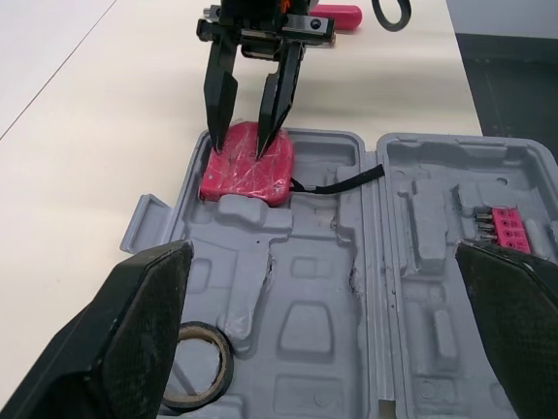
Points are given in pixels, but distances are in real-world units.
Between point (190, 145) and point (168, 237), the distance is 10.6 centimetres.
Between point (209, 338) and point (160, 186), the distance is 13.0 centimetres.
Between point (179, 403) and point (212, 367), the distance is 2.2 centimetres.
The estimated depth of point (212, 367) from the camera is 19.0 centimetres.
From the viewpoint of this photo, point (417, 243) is 22.1 centimetres away.
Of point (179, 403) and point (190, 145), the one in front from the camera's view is point (179, 403).
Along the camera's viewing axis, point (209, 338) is 19.7 centimetres out.
